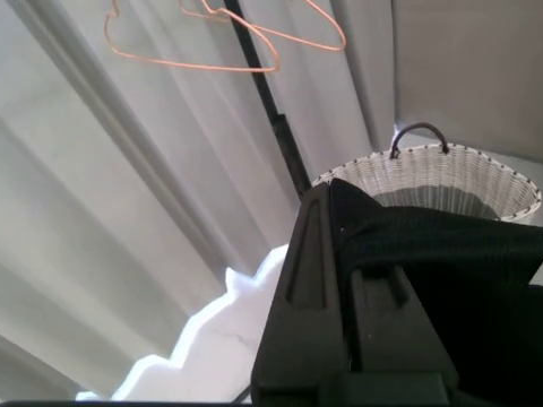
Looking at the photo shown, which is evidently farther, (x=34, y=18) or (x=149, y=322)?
(x=149, y=322)

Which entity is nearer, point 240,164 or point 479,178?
point 479,178

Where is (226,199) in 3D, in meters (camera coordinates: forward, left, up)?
(1.210, 0.143, 0.011)

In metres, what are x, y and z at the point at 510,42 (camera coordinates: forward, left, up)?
(1.203, -0.831, 0.561)

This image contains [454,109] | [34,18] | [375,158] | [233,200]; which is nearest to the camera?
[34,18]

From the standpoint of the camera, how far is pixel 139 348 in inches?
47.47

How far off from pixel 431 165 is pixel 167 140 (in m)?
0.731

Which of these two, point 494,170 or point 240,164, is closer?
point 494,170

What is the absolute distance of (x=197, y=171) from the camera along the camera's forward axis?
3.672ft

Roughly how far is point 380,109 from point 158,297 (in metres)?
1.167

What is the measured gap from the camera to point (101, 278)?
42.19 inches

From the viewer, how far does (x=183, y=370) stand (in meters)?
1.222

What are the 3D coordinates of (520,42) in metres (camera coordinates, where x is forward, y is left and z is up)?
(1.178, -0.850, 0.551)

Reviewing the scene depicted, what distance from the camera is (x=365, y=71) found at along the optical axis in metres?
1.448

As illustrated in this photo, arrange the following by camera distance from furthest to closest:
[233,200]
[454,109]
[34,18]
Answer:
[454,109] → [233,200] → [34,18]

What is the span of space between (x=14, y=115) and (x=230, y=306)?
0.870m

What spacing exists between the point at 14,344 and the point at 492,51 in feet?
5.811

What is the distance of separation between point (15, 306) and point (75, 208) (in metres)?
0.295

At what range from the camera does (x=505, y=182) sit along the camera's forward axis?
32.23 inches

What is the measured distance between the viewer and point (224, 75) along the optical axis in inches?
41.73

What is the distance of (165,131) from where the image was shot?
1027 mm

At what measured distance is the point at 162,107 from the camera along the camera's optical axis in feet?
3.288

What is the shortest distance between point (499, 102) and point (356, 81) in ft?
1.819
